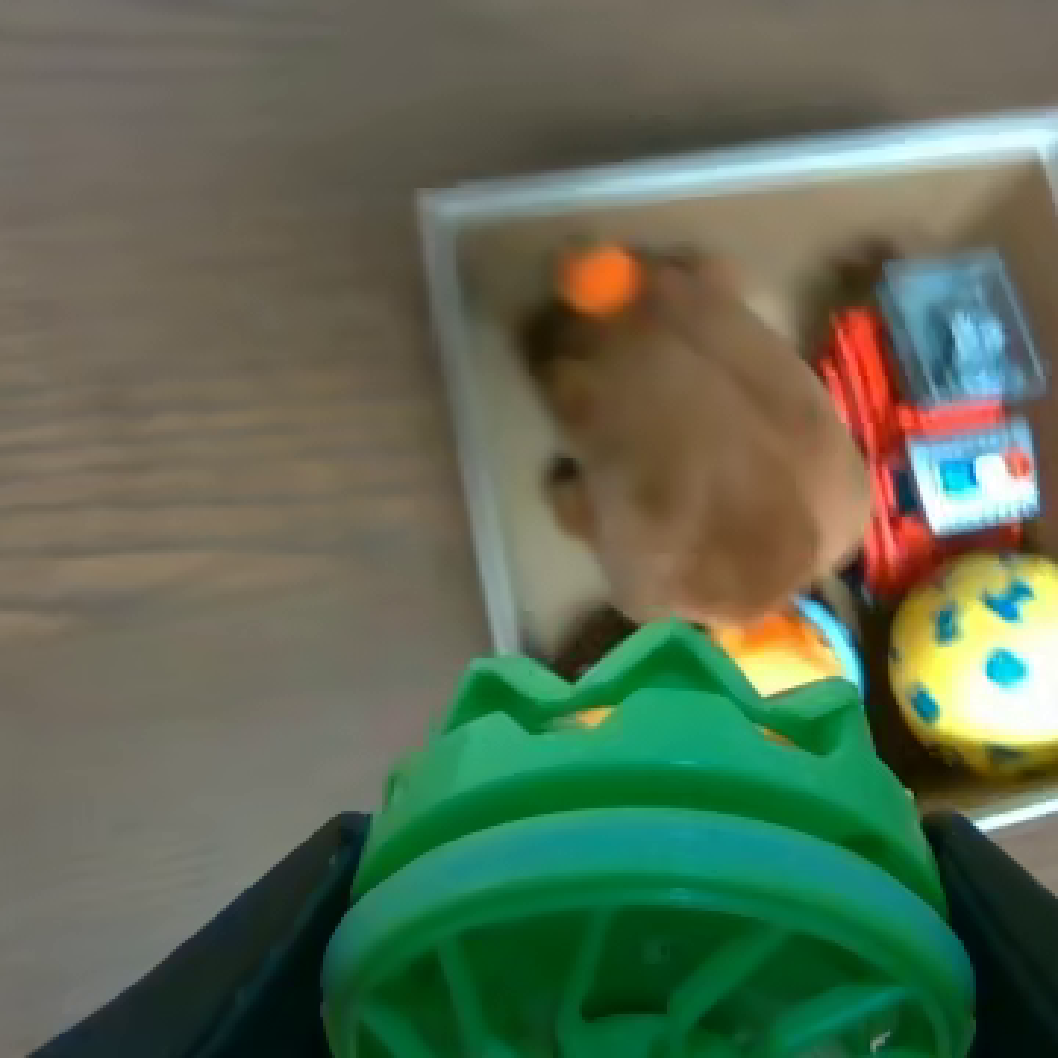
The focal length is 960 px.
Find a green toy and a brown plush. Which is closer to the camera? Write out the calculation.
Green toy: pixel (653, 891), depth ≈ 6.8 cm
Brown plush: pixel (703, 483), depth ≈ 26.3 cm
Comparison: 6.8 < 26.3
Closer: green toy
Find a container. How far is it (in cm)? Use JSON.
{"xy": [953, 186], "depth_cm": 28.1}
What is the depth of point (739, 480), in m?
0.261
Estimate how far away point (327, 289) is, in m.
0.338
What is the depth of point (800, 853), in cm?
7.1
